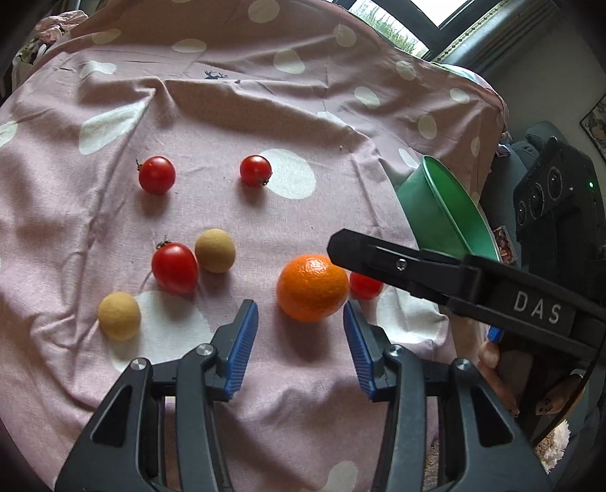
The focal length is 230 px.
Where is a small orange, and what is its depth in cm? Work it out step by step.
Pixel: (312, 287)
Endpoints: (284, 267), (337, 309)
Size in the image = √((337 - 284)² + (309 - 267)²) = 68 px
Physical size ≈ 4.1 cm
Depth = focal length · physical size / size in the image = 230 · 4.1 / 68 = 13.9 cm
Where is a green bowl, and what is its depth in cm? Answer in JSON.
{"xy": [447, 223], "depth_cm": 19.6}
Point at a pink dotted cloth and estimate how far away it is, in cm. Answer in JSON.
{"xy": [200, 84], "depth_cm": 18.6}
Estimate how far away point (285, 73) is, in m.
0.334
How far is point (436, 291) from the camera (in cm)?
7.0
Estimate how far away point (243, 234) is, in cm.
17.3
